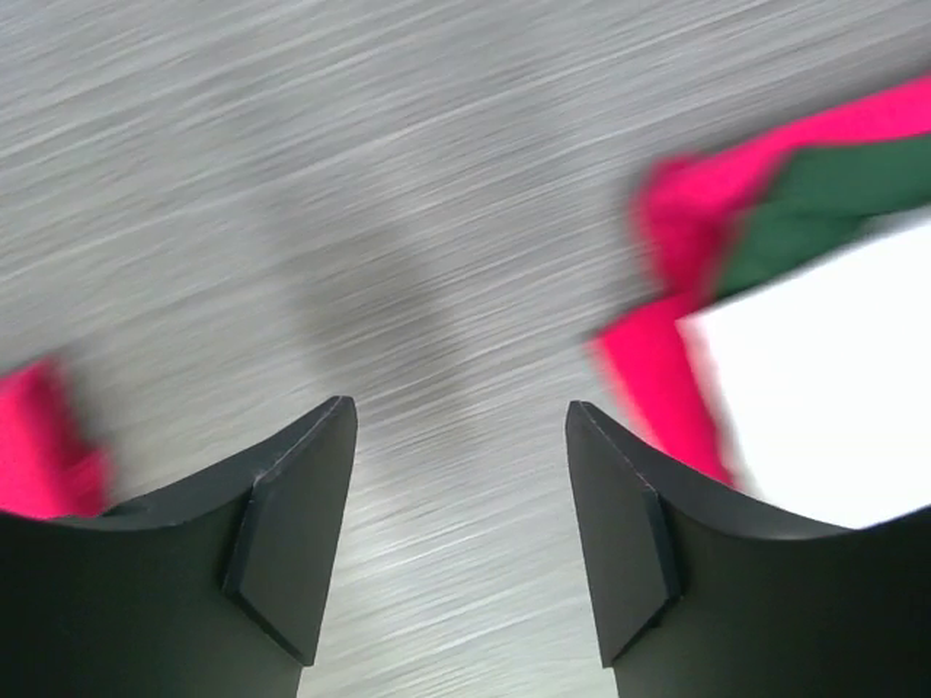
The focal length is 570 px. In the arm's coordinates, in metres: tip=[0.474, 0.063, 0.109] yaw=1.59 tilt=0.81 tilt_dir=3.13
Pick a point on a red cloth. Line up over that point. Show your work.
Red cloth: pixel (53, 476)
Spot straight below the gripper: (453, 376)
Error right in the image ≈ -0.156 m
Error up in the image ≈ -0.037 m
Image right, in the arm's axes = (cos(yaw), sin(yaw)) = (cos(1.59), sin(1.59)) = (-0.019, 1.000)
Image up, in the arm's axes = (-sin(yaw), cos(yaw)) = (-1.000, -0.019)
Move = error right * image right + error up * image up = -0.156 * (-0.019, 1.000) + (-0.037) * (-1.000, -0.019) = (0.040, -0.155) m
Goal = tip + move = (0.474, 0.063) + (0.040, -0.155) = (0.514, -0.092) m
Length of the move = sqrt(0.040^2 + (-0.155)^2) = 0.160 m
Lined up already (within 0.02 m)? 0.160 >= 0.02, so no
